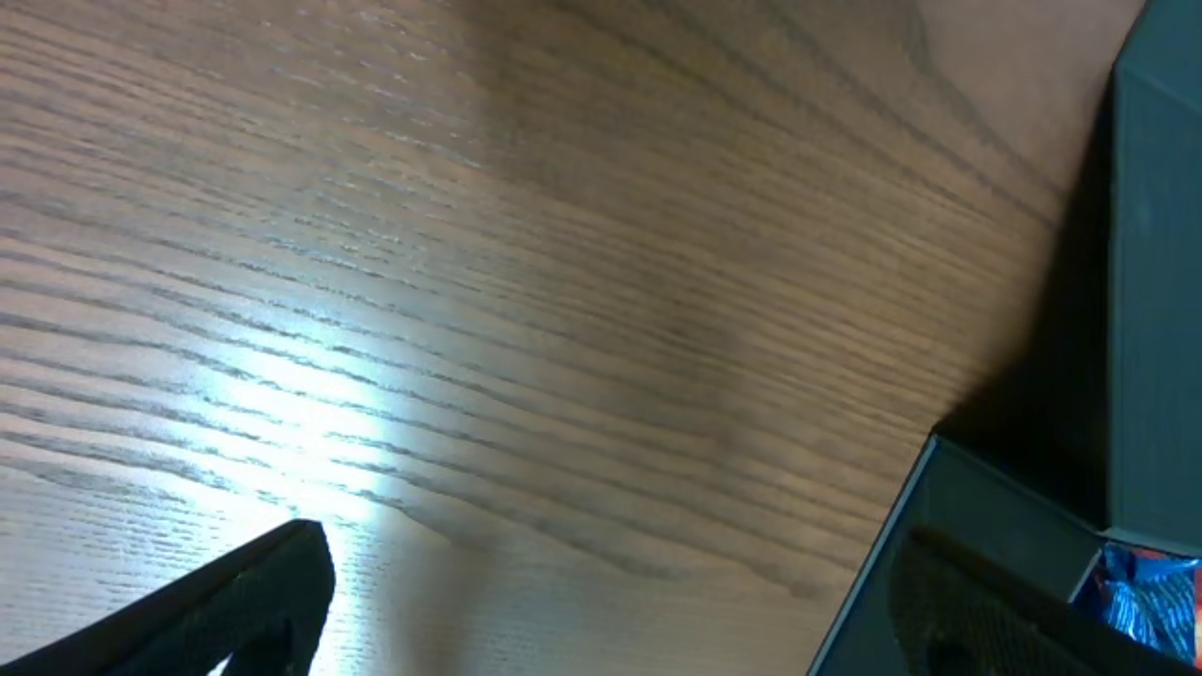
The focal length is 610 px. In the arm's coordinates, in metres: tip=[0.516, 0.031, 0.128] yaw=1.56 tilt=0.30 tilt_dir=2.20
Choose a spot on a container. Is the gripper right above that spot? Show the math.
Container: pixel (996, 506)
Going straight down, the gripper lands at: (515, 331)
Error right in the picture ≈ 0.185 m
Error up in the picture ≈ -0.071 m
Picture right, in the arm's axes = (cos(yaw), sin(yaw)) = (cos(1.56), sin(1.56)) = (0.011, 1.000)
Picture up, in the arm's axes = (-sin(yaw), cos(yaw)) = (-1.000, 0.011)
Move = error right × picture right + error up × picture up = 0.185 × (0.011, 1.000) + (-0.071) × (-1.000, 0.011) = (0.073, 0.184) m
Goal = tip + move = (0.516, 0.031) + (0.073, 0.184) = (0.589, 0.215) m
Distance to move = √(0.073² + 0.184²) = 0.198 m
Lined up (within 0.02 m)? 0.198 ≥ 0.02, so no
